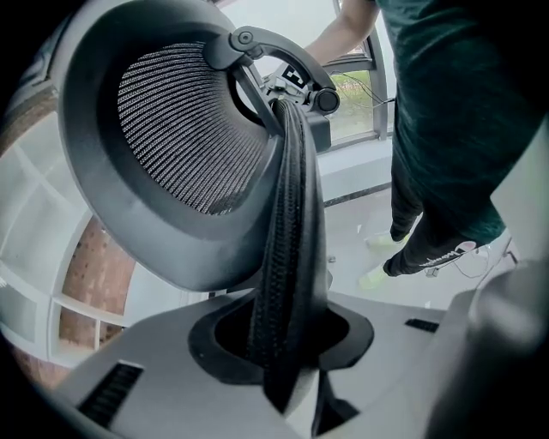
Give the 3D distance separating the surface at (380,161) and the surface at (337,246). Reply in plain English. Answer: About 79.3 cm, straight-line.
How long would a straight line from the surface at (335,284) to the surface at (355,274) be? Reply in plain English. Answer: 17.4 cm
Guess how far the surface at (355,274) is from the lens. Reply in plain English. Answer: The surface at (355,274) sits about 88.5 cm away.
